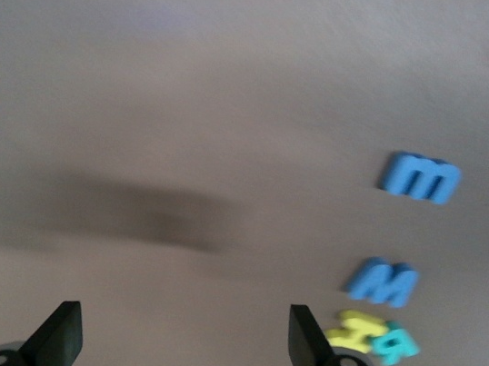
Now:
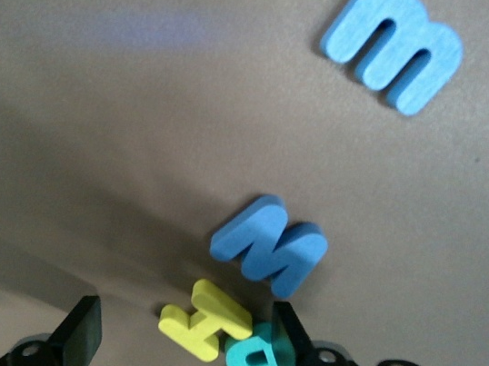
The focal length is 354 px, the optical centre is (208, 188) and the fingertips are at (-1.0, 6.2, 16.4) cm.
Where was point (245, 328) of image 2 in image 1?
[382, 328]
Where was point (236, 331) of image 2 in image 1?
[376, 332]
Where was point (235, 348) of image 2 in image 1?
[379, 340]
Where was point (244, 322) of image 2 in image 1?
[380, 325]
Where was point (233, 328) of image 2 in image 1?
[373, 331]
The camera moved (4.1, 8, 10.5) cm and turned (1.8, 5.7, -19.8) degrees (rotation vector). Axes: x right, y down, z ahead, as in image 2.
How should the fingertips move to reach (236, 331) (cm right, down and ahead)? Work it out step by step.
In image 1: (376, 332)
Lens distortion: small
Without the rotation = (376, 332) rotated by (-1.8, -5.7, 19.8) degrees = (279, 382)
Shift in y = 382 - 331 = 51 px
Pixels from centre = 382 - 188 = 194 px
Depth = (focal length · move down - pixels from centre · move ahead) / shift = (354 · 8 - 194 · 10.5) / 51 = (2832 - 2037) / 51 = 795 / 51 = 15.6 cm
Right of the camera = (x - centre x) · depth / focal length = (236 - 208) · 15.6 / 354 = 1.2 cm
Down from the camera = (y - centre y) · depth / focal length = (331 - 188) · 15.6 / 354 = 6.3 cm
Offset = (right, down, depth) - fingertips = (1.2, 6.3, 15.6) - (-1.0, 6.2, 16.4) = (2.2, 0.1, -0.8) cm
Is that point where the fingertips would close? maybe
